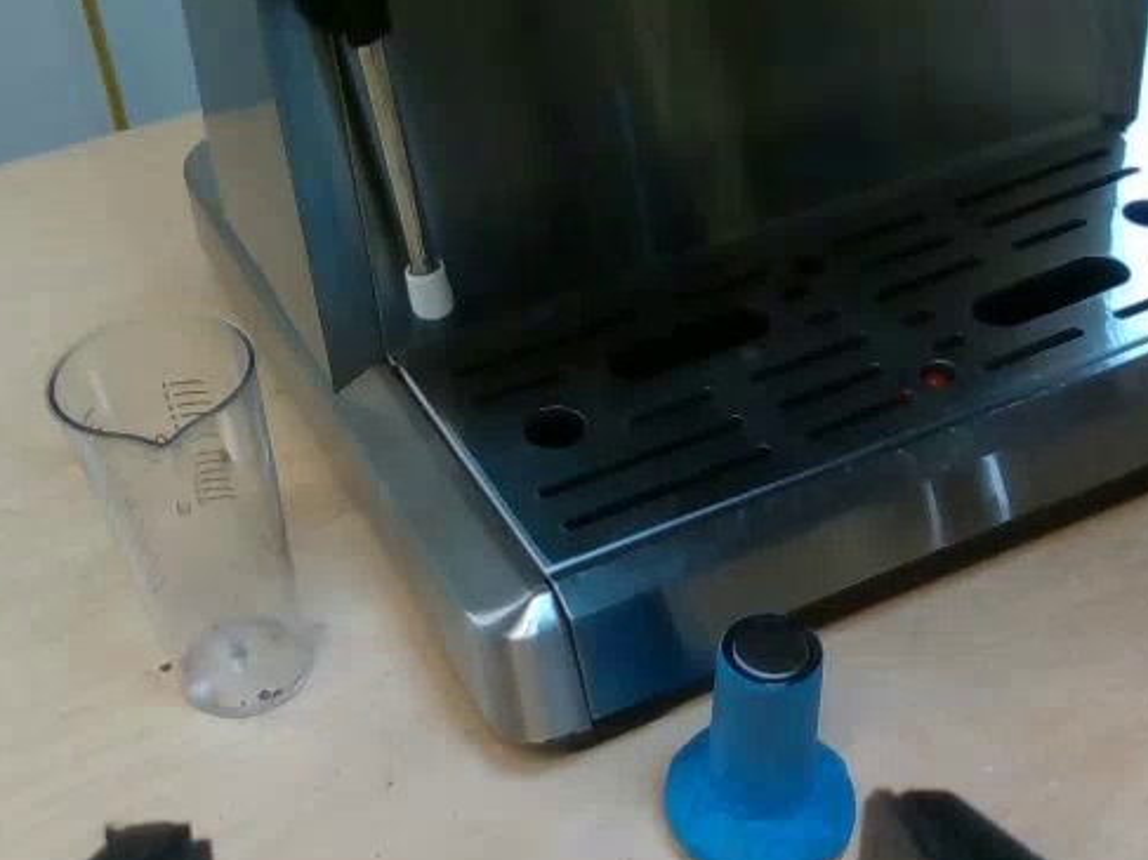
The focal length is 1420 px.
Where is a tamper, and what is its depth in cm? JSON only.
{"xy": [760, 750], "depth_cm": 34.7}
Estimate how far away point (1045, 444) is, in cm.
41.9
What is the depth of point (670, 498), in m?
0.400
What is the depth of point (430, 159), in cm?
41.8
